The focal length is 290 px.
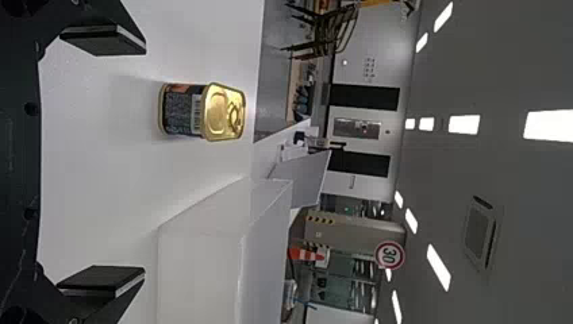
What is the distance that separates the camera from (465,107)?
4815mm

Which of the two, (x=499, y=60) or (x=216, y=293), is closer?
(x=216, y=293)

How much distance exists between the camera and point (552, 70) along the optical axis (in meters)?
2.772

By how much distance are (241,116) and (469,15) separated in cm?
637.1

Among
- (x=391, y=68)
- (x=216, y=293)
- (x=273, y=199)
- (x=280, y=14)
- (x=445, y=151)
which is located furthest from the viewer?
(x=391, y=68)

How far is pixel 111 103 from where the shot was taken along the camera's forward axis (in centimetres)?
23.2

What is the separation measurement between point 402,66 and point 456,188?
21.023 ft

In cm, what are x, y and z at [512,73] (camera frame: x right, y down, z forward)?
(269.7, -104.6, 345.5)

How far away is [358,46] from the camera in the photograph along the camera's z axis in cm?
1010.0

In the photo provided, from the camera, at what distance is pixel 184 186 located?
0.351 m

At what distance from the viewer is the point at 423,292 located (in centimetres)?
557.7

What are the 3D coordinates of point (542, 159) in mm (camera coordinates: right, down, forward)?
(2381, -9, 2696)

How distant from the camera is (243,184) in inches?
19.23

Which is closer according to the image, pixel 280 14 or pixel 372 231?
pixel 280 14

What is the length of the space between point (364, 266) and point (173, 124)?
11429mm

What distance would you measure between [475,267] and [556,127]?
2022mm

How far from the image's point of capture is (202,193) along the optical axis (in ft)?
1.295

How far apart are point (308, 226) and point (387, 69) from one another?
5972 millimetres

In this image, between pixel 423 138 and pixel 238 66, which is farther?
pixel 423 138

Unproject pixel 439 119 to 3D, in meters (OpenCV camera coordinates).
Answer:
(3.233, -0.879, 6.149)

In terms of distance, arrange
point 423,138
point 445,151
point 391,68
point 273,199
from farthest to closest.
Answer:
point 391,68 → point 423,138 → point 445,151 → point 273,199

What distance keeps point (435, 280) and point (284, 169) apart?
5083mm

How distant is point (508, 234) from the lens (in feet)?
10.027
